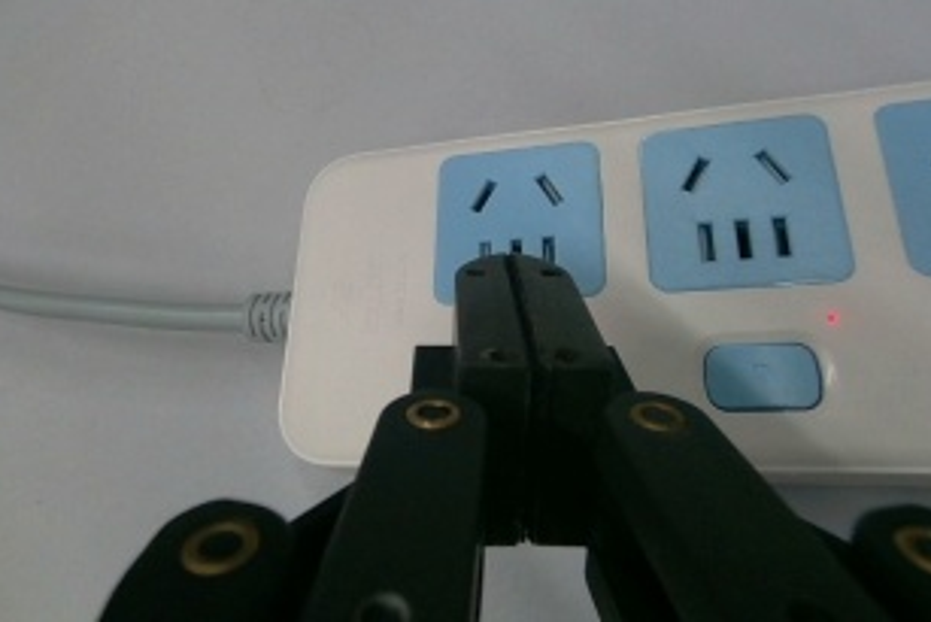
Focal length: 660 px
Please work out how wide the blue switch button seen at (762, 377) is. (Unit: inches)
0.4 in.
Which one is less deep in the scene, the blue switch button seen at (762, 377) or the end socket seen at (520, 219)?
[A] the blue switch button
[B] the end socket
[A] the blue switch button
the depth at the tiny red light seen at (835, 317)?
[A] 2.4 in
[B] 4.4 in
[B] 4.4 in
